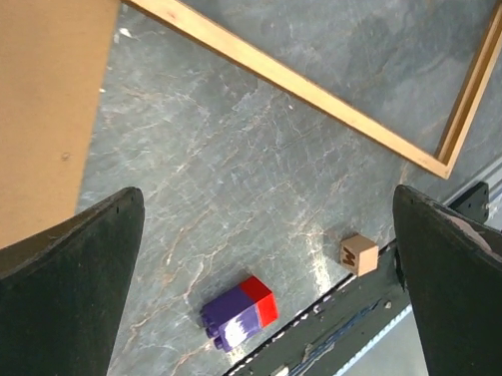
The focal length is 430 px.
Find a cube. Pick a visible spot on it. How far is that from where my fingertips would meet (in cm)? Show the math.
Where the fingertips would meet: pixel (266, 194), depth ≈ 14.9 cm
Cube: pixel (357, 250), depth ≈ 45.8 cm
Ahead = object depth - fingertip depth = 45.8 - 14.9 = 30.9 cm
Right of the fingertips ≈ 9.3 cm
Down from the fingertips ≈ 9.9 cm
Distance = √(ahead² + right² + down²) = √(30.9² + 9.3² + 9.9²) = 33.8 cm
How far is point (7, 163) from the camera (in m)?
0.27
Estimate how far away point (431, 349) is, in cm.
11.3
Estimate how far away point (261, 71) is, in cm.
35.3
